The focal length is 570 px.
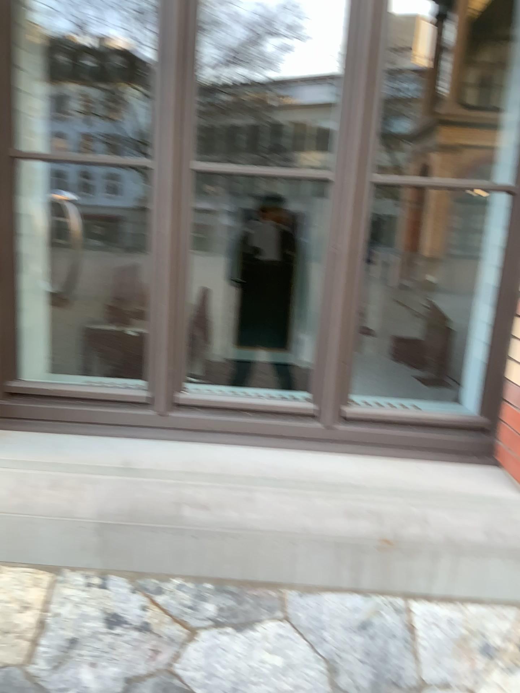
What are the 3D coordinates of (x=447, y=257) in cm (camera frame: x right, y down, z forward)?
(131, -57, 399)

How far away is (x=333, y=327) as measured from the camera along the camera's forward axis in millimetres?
1874

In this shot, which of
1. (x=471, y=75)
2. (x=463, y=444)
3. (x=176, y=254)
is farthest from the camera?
(x=471, y=75)

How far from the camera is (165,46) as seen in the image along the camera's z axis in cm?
175

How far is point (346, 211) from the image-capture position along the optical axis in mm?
1808

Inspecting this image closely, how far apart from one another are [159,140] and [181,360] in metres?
0.71

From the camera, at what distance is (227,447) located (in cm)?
186

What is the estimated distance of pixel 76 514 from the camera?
66.3 inches

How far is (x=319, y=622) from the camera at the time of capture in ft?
5.66

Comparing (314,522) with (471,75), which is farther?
(471,75)

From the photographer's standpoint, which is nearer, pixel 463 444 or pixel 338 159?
pixel 338 159

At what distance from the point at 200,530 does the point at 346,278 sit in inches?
35.3

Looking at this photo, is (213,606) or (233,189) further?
(233,189)

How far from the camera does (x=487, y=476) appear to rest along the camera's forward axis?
5.91ft

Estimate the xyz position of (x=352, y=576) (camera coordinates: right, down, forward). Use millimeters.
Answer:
(274, 701, 1687)

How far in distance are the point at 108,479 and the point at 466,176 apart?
3407mm

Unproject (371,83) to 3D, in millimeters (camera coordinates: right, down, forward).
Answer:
(350, -797, 1789)

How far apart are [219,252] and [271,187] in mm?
269

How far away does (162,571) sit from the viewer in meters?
1.71

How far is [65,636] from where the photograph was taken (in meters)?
1.77

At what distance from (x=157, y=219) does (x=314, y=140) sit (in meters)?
0.56

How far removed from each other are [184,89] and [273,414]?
1081mm

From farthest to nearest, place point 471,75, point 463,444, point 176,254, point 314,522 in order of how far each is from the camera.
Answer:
point 471,75, point 463,444, point 176,254, point 314,522
